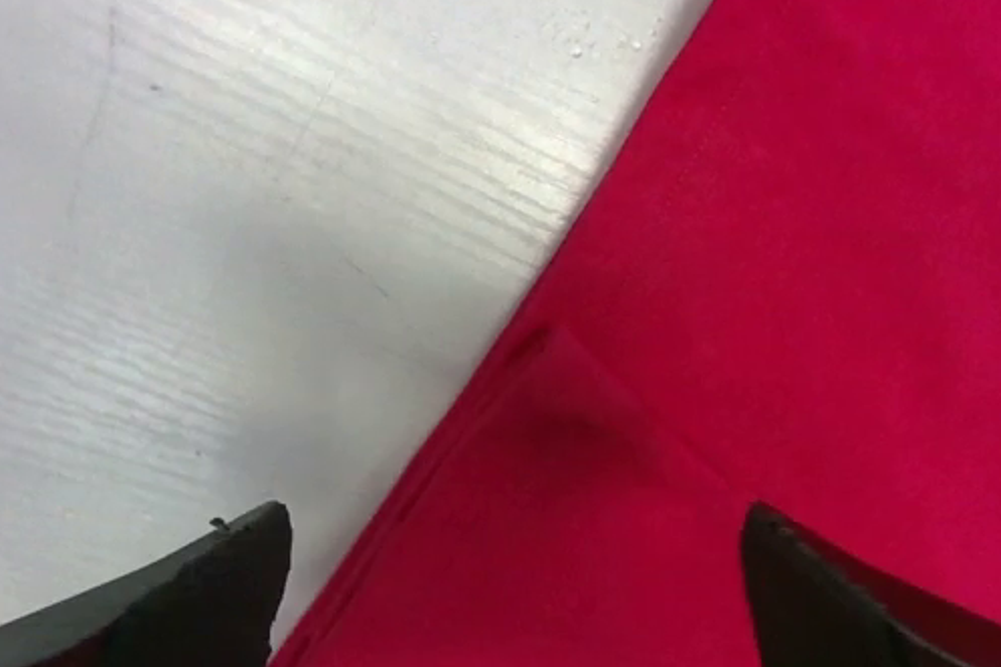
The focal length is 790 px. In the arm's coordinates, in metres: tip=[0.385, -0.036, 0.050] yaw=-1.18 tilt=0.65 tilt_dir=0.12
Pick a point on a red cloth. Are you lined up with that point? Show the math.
Red cloth: pixel (861, 305)
Where the gripper would land if lowered vertically: (479, 500)
Offset right in the picture ≈ 0.095 m
Offset up in the picture ≈ 0.045 m
Picture right, in the arm's axes = (cos(yaw), sin(yaw)) = (cos(-1.18), sin(-1.18)) = (0.381, -0.925)
Picture up, in the arm's axes = (-sin(yaw), cos(yaw)) = (0.925, 0.381)
Move = offset right * picture right + offset up * picture up = 0.095 * (0.381, -0.925) + 0.045 * (0.925, 0.381) = (0.078, -0.071) m
New position = tip + move = (0.385, -0.036) + (0.078, -0.071) = (0.463, -0.107) m
Distance to move = sqrt(0.078^2 + (-0.071)^2) = 0.105 m
Lined up (within 0.02 m)? 0.105 >= 0.02, so no
